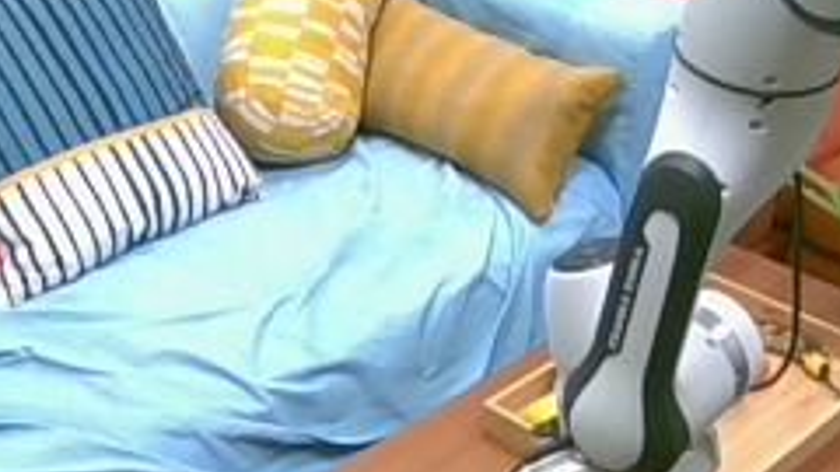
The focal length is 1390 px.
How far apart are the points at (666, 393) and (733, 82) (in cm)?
21.8
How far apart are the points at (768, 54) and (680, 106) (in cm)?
7.2
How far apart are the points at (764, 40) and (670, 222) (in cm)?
13.0
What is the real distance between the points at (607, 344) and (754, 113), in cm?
19.2
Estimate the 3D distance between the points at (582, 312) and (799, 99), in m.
0.261
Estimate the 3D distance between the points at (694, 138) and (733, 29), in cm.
7.4
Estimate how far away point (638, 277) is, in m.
0.947
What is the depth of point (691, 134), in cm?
91.0
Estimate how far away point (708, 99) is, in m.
0.900
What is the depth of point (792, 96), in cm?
88.4
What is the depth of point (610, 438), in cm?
100.1
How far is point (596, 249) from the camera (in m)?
1.093
